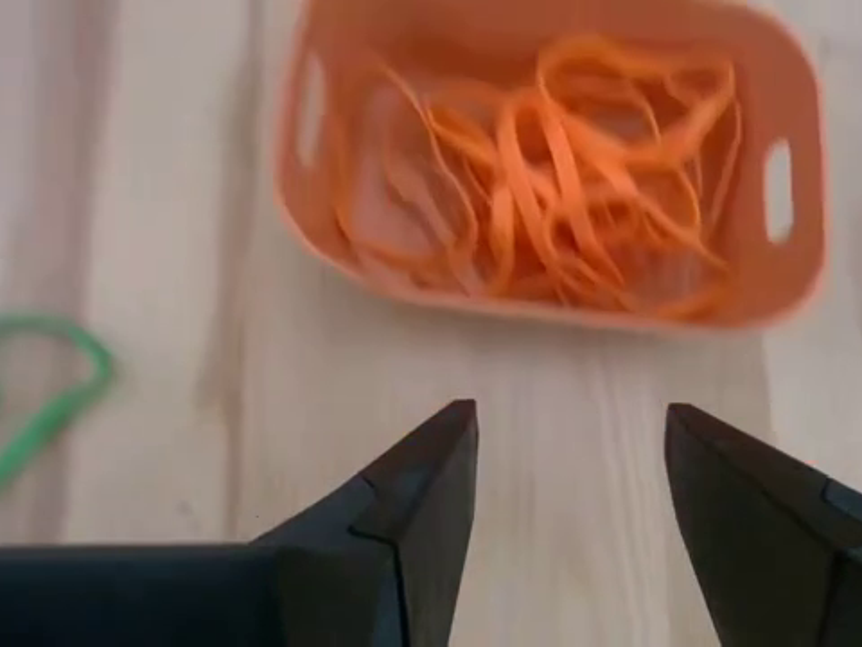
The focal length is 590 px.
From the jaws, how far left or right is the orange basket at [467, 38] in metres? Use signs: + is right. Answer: -0.03
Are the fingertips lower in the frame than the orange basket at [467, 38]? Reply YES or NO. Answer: YES.
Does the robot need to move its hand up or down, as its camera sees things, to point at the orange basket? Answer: up
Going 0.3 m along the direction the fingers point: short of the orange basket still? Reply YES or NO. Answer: NO.
